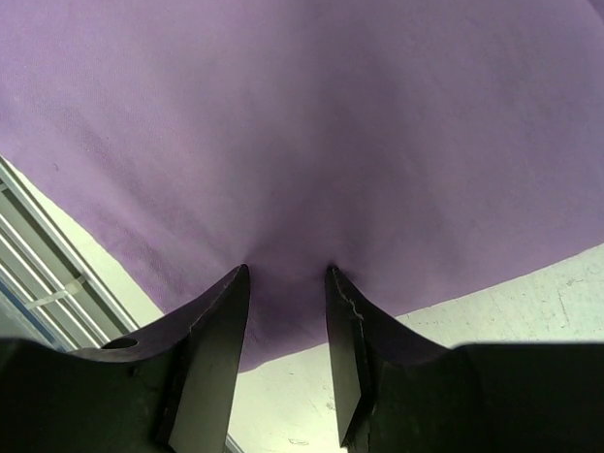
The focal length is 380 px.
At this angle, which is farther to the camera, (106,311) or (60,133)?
(106,311)

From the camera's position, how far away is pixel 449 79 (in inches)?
4.18

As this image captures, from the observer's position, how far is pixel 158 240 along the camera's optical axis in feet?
0.55

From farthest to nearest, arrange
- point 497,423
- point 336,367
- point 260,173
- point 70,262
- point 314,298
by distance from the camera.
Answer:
point 70,262
point 314,298
point 260,173
point 336,367
point 497,423

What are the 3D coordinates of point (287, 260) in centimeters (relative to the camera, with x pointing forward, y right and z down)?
(15.3, -0.6, 1.4)

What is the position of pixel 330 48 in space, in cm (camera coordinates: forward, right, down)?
(11.0, 0.8, -5.1)

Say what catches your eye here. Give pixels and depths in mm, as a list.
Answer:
- trousers [312, 113]: 122 mm
- puckered cloth [288, 273]: 157 mm

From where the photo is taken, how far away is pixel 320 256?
149mm

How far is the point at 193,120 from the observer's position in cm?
13.5

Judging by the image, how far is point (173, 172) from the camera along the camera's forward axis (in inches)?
5.80

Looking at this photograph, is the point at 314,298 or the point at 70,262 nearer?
the point at 314,298

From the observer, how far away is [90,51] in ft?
0.43

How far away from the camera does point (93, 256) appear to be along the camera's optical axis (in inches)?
8.48

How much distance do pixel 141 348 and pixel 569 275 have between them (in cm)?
13.0

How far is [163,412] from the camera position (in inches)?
2.47

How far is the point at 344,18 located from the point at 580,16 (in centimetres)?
5.7

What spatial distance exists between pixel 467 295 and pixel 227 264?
9.6 centimetres

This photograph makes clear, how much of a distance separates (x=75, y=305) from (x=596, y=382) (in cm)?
29.2
